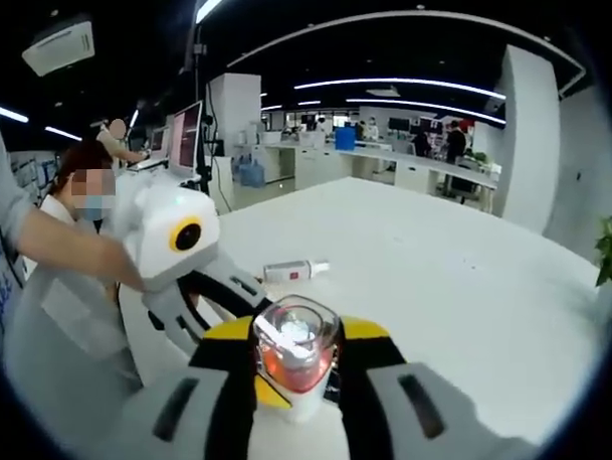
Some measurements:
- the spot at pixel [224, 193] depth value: 204.3 centimetres
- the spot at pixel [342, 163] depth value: 262.4 centimetres
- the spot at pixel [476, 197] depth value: 216.9 centimetres
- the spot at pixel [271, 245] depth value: 49.2 centimetres
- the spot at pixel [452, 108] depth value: 386.8 centimetres
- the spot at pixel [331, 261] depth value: 43.7 centimetres
